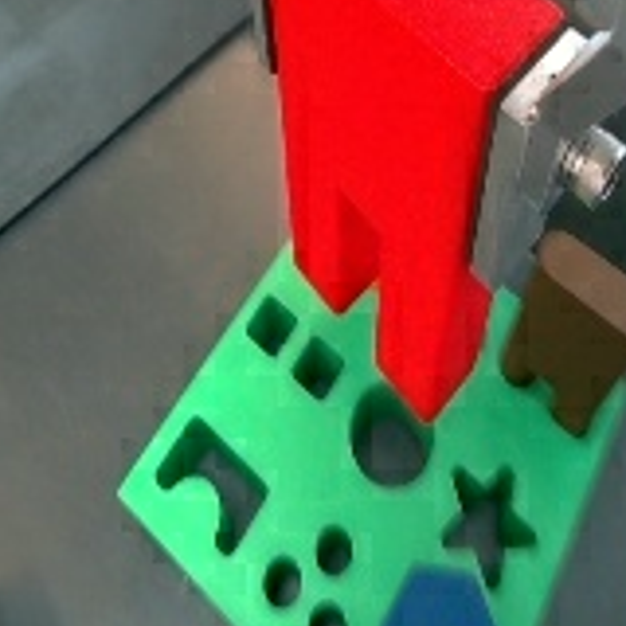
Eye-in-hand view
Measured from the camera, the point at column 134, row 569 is 0.413 metres away.
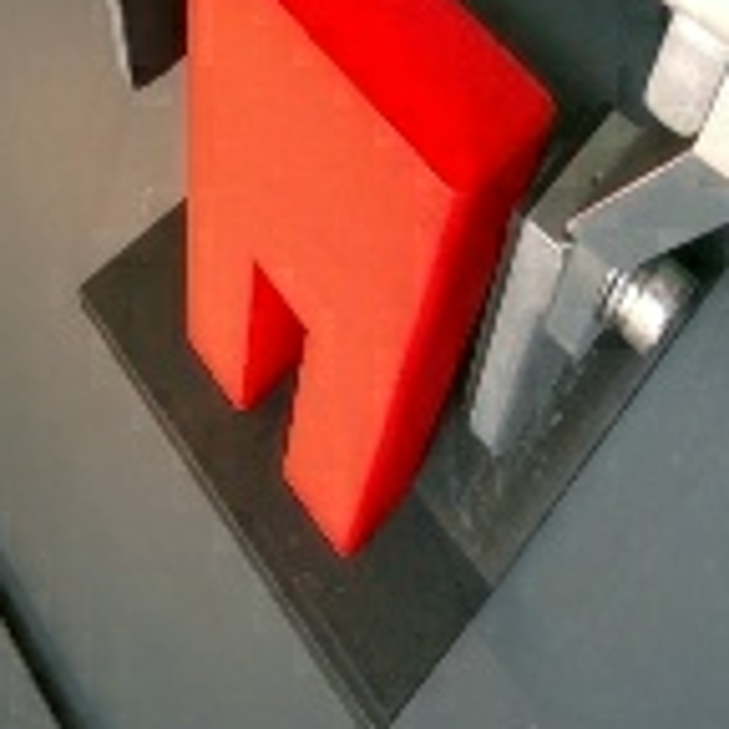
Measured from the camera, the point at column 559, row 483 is 0.189 metres away.
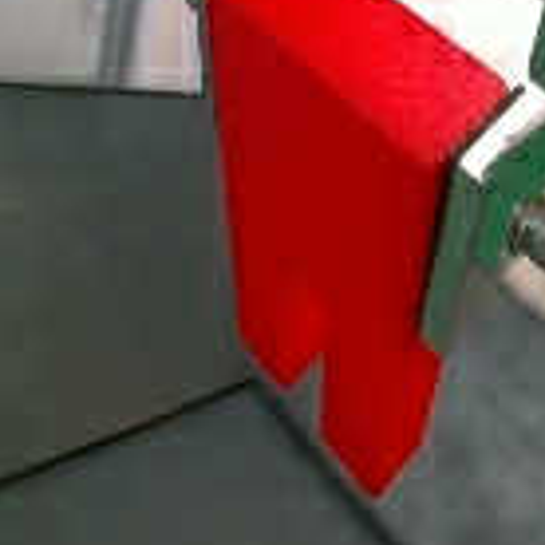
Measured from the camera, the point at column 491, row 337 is 0.549 metres away.
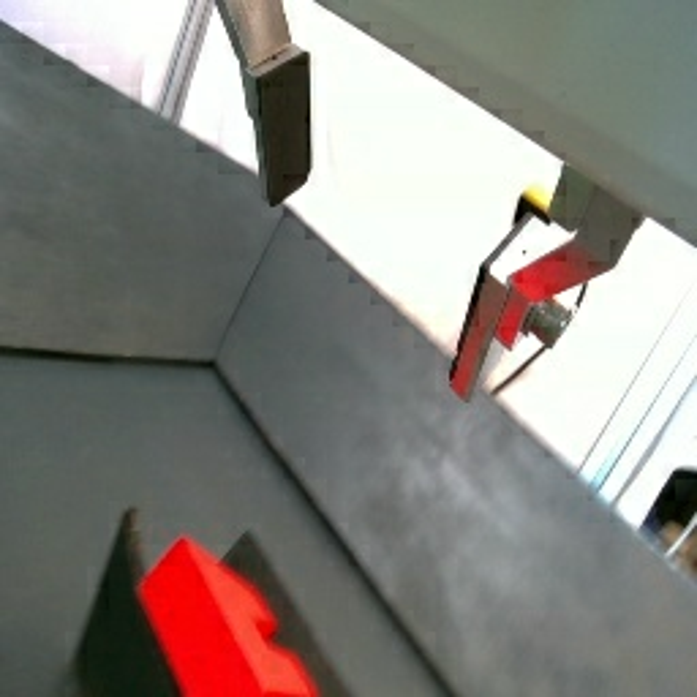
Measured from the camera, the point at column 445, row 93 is 0.645 metres away.
